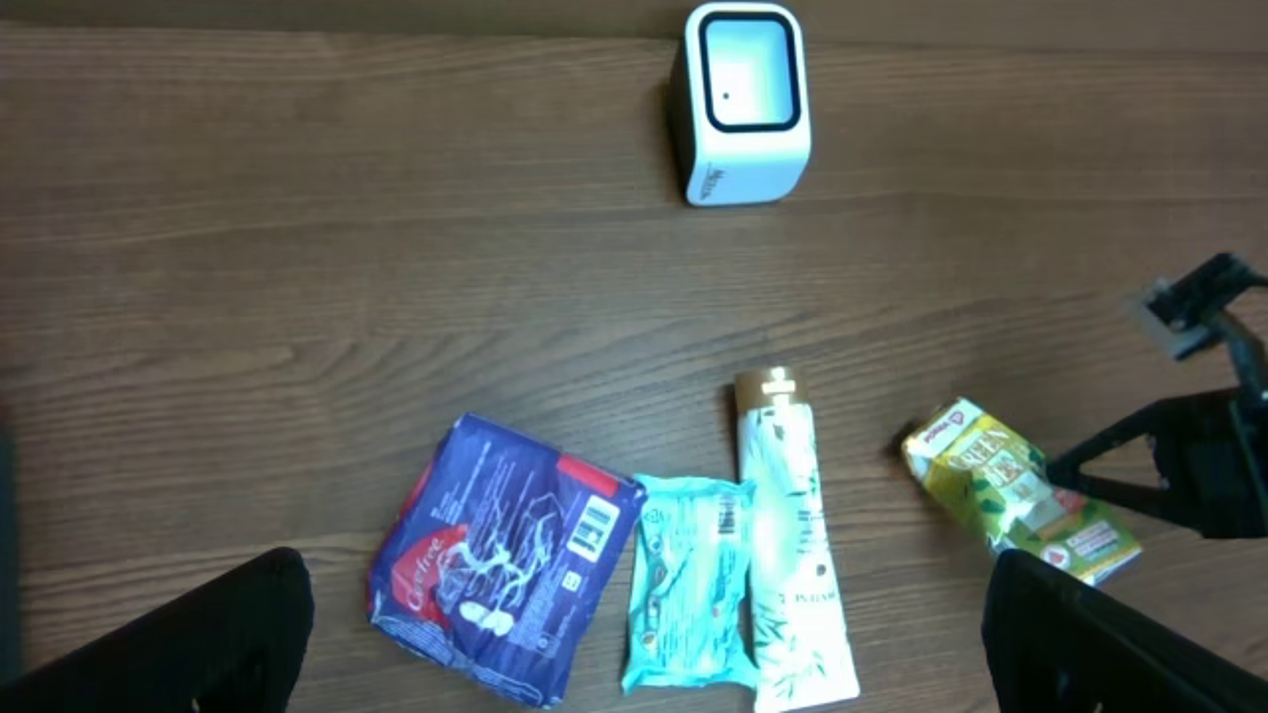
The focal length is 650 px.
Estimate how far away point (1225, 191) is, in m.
0.615
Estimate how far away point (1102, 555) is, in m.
0.379
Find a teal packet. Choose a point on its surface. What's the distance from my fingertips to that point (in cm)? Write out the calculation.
Where the fingertips would meet: at (630, 586), depth ≈ 9.5 cm
Teal packet: at (688, 654), depth ≈ 37.7 cm
Ahead = object depth - fingertip depth = 37.7 - 9.5 = 28.2 cm
Right of the fingertips ≈ 3.1 cm
Down from the fingertips ≈ 14.0 cm
Total distance = √(ahead² + right² + down²) = √(28.2² + 3.1² + 14.0²) = 31.6 cm
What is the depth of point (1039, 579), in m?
0.081
